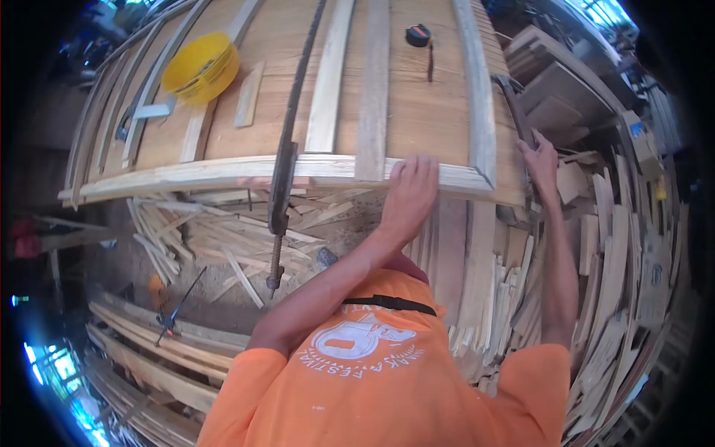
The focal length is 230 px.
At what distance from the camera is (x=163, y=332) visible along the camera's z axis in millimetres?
1080

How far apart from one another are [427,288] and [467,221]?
85.4 cm

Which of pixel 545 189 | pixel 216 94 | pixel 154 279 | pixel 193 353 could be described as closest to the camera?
pixel 545 189

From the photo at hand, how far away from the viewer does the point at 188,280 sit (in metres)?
1.590

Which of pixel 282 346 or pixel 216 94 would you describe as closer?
pixel 282 346

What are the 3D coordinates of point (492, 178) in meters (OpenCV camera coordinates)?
(0.247, -0.108, 0.358)

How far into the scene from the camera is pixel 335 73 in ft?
1.138

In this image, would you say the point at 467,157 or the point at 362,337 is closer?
the point at 362,337

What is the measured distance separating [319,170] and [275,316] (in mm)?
242

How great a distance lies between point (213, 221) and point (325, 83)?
5.007 ft

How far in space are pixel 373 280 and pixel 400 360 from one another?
0.806ft

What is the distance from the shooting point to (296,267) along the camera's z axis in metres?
1.519

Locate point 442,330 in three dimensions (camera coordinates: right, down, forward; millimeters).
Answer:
(169, 185, 408)

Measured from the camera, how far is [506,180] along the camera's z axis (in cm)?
45.0

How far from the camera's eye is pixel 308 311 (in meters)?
0.323

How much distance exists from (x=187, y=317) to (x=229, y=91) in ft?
6.981

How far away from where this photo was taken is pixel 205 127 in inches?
14.69

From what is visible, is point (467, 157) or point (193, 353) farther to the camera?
point (193, 353)

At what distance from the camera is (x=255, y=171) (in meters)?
0.357

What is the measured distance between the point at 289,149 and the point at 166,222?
1648 millimetres

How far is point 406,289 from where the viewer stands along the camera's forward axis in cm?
46.5

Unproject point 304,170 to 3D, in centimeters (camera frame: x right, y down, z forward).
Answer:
(-8.7, -11.0, 35.8)

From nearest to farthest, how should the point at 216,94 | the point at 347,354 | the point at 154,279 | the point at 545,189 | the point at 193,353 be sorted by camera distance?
1. the point at 347,354
2. the point at 545,189
3. the point at 216,94
4. the point at 193,353
5. the point at 154,279
